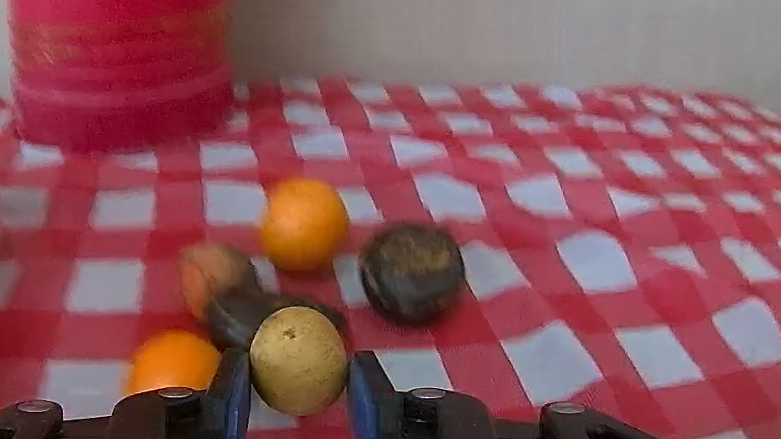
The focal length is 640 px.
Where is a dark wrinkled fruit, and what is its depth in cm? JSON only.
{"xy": [411, 268], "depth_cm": 23.6}
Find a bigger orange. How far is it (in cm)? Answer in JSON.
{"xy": [302, 229], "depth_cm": 25.1}
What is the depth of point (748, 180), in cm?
37.7
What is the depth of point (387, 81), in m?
0.522
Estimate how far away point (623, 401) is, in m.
0.200
